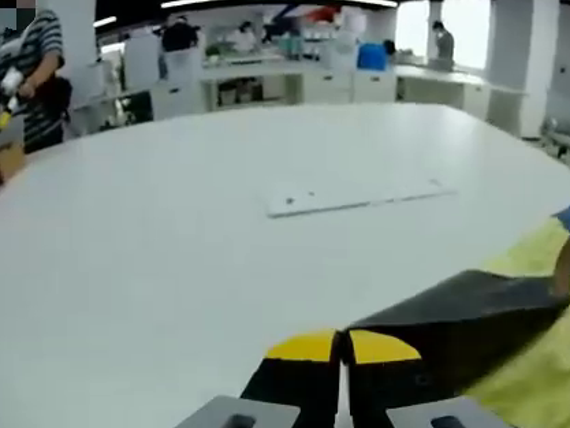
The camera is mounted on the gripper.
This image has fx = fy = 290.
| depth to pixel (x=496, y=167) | 0.46 meters. |
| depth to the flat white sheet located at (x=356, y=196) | 0.38 meters. |
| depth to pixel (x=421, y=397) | 0.06 meters. |
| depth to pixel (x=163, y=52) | 1.84 meters. |
